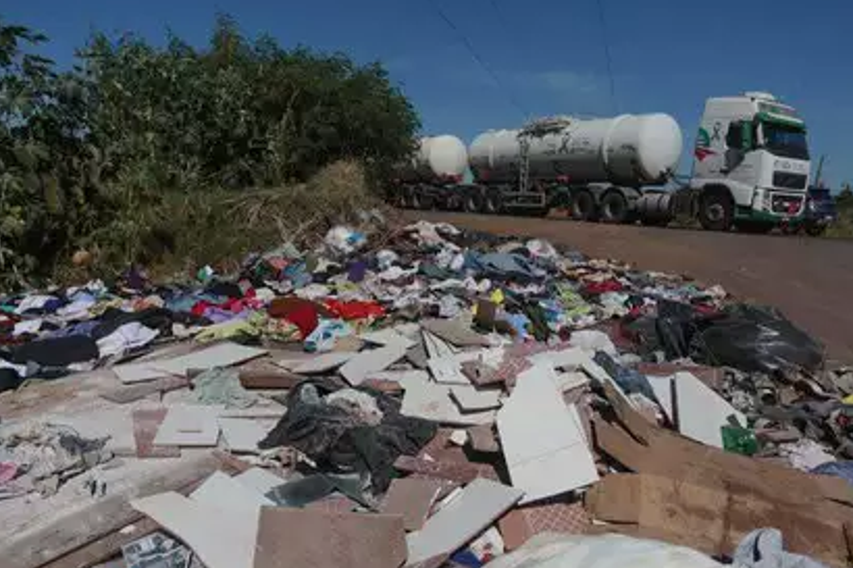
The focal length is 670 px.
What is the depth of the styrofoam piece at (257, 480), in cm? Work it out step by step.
Opposite edges: (235, 477), (286, 480)
Physical size ≈ 24.4 cm
Apparent size = √((286 − 235)² + (480 − 477)²) = 51 px
Distance = focal length × physical size / apparent size = 670 × 24.4 / 51 = 320.5 cm
